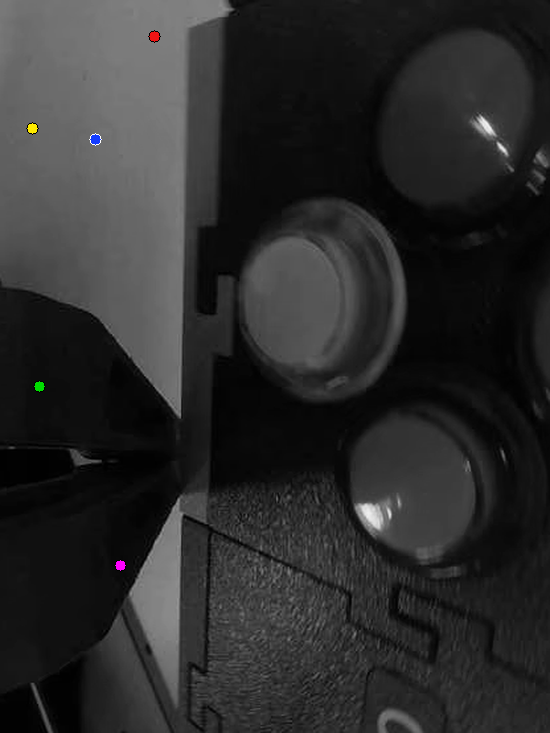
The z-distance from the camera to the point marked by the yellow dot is 325 mm.
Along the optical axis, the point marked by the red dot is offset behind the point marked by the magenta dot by 164 mm.
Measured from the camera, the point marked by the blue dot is 287 mm away.
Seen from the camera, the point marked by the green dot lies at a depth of 71 mm.
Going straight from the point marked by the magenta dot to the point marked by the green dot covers 33 mm.
